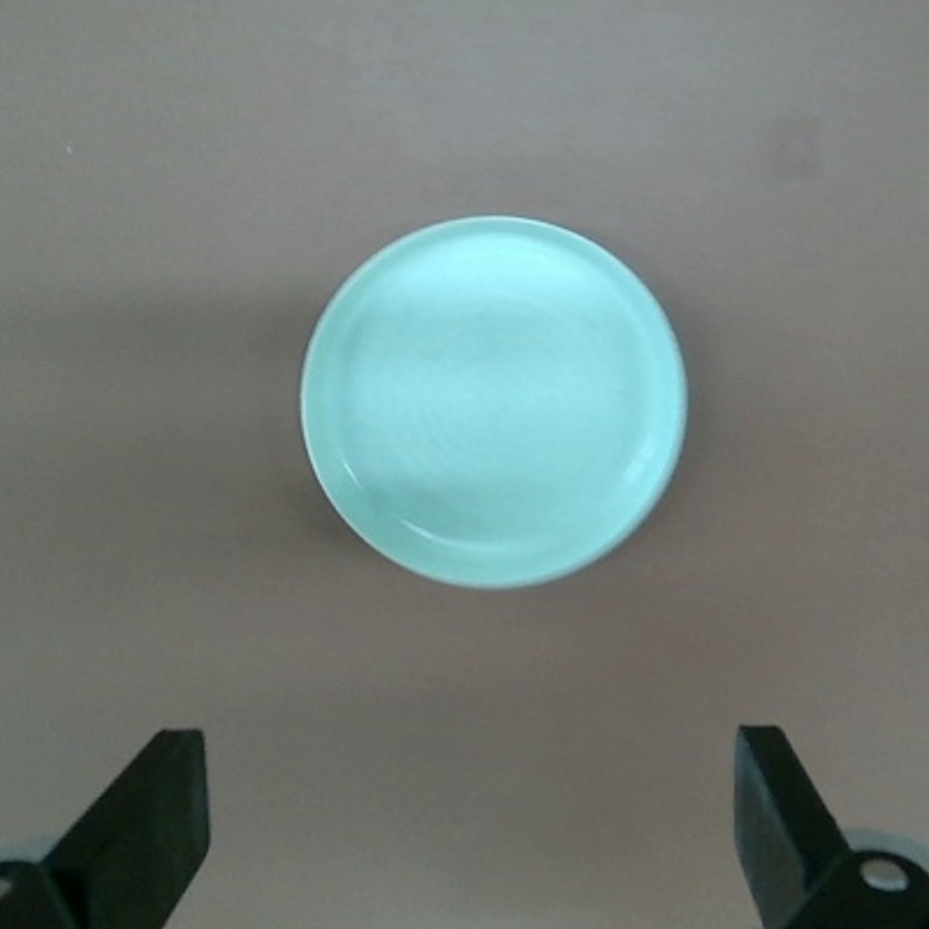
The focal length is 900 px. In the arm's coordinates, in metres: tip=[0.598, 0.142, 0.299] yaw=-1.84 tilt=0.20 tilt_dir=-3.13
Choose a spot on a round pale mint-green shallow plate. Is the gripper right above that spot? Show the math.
Round pale mint-green shallow plate: pixel (492, 385)
Where the gripper would land: (474, 373)
Error right in the image: about 0.008 m
Error up in the image: about -0.006 m
Image right, in the arm's axes = (cos(yaw), sin(yaw)) = (cos(-1.84), sin(-1.84)) = (-0.266, -0.964)
Image up, in the arm's axes = (-sin(yaw), cos(yaw)) = (0.964, -0.266)
Move = error right * image right + error up * image up = 0.008 * (-0.266, -0.964) + (-0.006) * (0.964, -0.266) = (-0.008, -0.006) m
Goal = tip + move = (0.598, 0.142) + (-0.008, -0.006) = (0.590, 0.136) m
Distance to move = sqrt((-0.008)^2 + (-0.006)^2) = 0.010 m
Lined up (within 0.02 m)? 0.010 < 0.02, so yes
